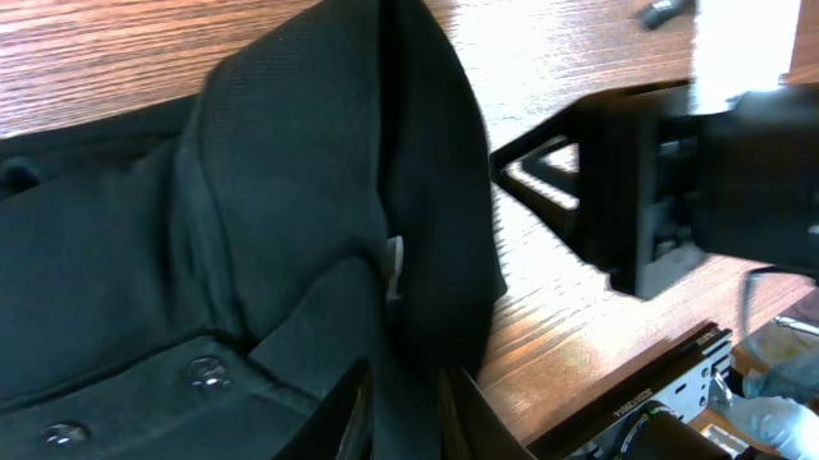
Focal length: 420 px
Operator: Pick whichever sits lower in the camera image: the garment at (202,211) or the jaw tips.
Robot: the jaw tips
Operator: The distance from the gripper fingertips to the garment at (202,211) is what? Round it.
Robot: 11 centimeters
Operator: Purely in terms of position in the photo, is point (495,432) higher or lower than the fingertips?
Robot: lower
